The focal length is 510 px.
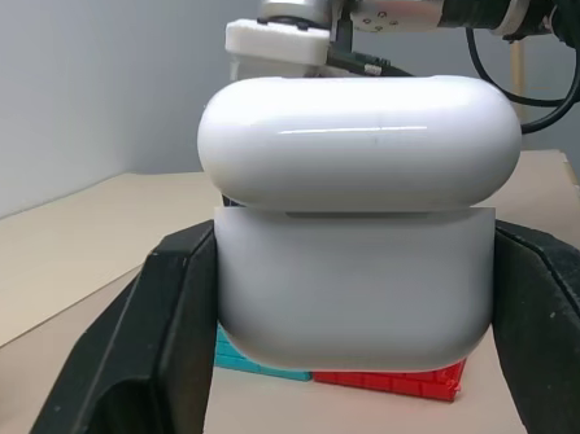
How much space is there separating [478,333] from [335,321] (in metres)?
0.025

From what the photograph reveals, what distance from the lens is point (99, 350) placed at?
6.5 cm

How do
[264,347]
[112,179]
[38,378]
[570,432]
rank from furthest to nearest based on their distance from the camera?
[112,179] > [38,378] > [264,347] > [570,432]

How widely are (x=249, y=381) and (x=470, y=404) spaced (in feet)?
0.364

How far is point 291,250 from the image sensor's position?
0.286 ft

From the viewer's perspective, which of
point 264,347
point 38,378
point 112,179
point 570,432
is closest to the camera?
point 570,432

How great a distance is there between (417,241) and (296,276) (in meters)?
0.021

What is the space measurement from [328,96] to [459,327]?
0.145 feet

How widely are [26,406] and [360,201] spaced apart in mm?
266

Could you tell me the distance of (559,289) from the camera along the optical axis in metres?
0.068

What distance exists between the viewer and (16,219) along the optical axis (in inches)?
29.12

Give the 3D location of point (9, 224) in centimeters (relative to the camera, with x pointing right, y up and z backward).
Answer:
(-39.1, -1.1, -71.0)

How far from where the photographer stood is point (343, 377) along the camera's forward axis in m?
0.250

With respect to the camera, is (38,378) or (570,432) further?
(38,378)

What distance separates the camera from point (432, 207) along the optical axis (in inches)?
3.18

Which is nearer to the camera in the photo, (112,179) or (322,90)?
(322,90)

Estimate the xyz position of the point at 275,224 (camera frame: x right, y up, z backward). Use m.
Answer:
(-0.002, -0.001, -0.087)

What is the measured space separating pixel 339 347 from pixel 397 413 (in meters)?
0.157

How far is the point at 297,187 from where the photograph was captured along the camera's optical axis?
0.079 meters

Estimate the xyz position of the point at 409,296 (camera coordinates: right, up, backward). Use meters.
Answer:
(0.020, -0.014, -0.086)

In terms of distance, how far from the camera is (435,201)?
79mm

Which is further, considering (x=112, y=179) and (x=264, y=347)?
(x=112, y=179)

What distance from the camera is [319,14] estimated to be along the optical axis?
11.44 inches
